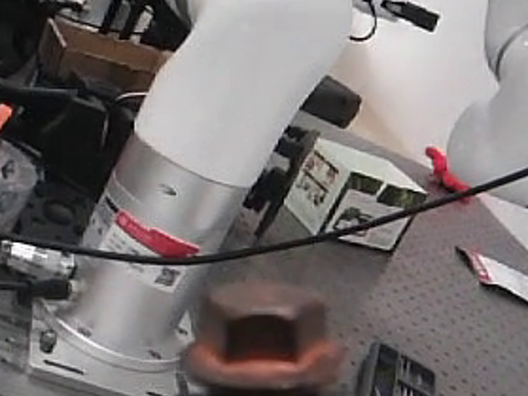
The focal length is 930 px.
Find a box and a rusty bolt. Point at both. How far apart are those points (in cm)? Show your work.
Box: pixel (347, 188), depth ≈ 112.9 cm
Rusty bolt: pixel (262, 332), depth ≈ 10.7 cm
Gap in the image plane ≈ 12.3 cm
Depth gap = 112.9 − 10.7 = 102.2 cm
Distance = √(gap in the image plane² + depth gap²) = √(12.3² + 102.2²) = 102.9 cm
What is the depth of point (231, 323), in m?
0.106
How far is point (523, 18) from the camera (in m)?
0.766
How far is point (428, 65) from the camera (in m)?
1.971
